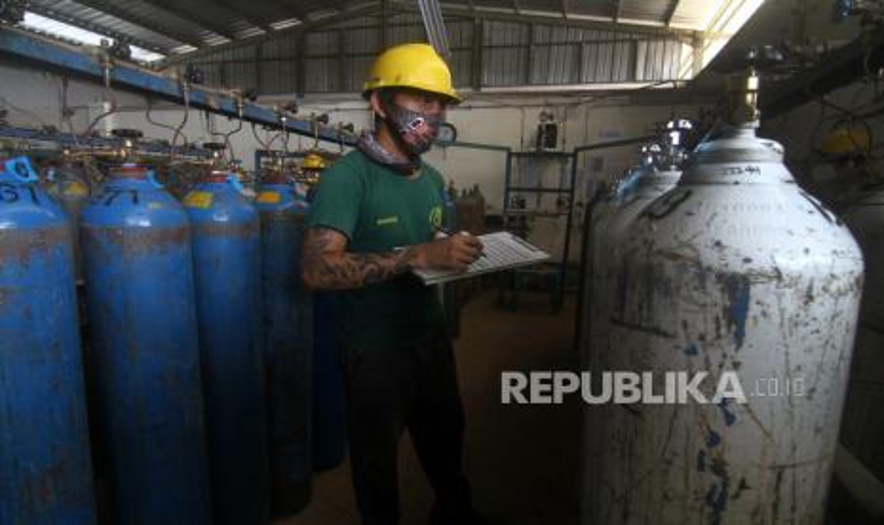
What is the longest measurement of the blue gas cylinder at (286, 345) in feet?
4.1 feet
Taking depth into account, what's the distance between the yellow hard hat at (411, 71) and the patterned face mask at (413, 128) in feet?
0.5 feet
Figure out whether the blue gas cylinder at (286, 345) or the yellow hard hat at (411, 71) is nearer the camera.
The yellow hard hat
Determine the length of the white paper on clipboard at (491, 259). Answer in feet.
1.1 feet
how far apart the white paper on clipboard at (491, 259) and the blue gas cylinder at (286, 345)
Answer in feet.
3.2 feet
